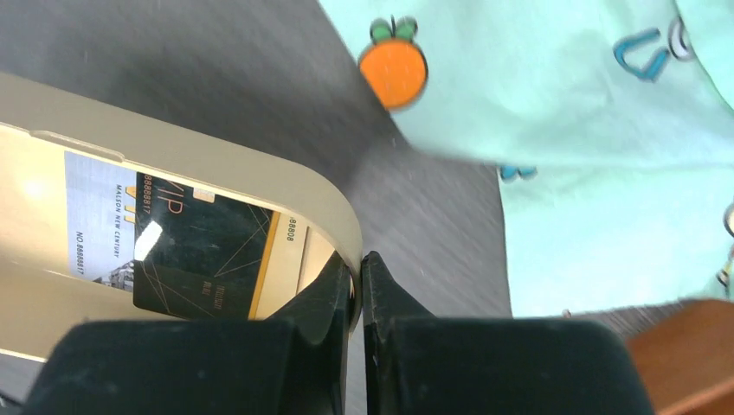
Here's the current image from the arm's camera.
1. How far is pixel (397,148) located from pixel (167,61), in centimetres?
13 centimeters
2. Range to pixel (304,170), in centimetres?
13 centimeters
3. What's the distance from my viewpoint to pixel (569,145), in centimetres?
17 centimeters
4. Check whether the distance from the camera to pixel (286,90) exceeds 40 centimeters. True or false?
false
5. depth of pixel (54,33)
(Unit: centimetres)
18 centimeters
